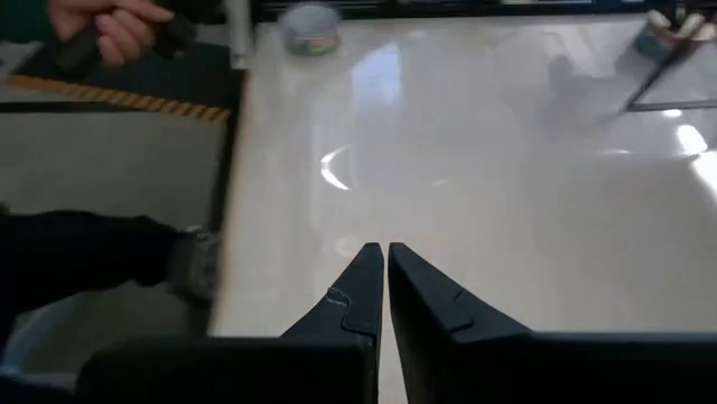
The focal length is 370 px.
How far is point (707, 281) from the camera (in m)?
0.37
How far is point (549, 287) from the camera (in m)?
0.36
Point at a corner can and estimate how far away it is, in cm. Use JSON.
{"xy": [310, 26], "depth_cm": 52.6}
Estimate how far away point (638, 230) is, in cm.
39.6
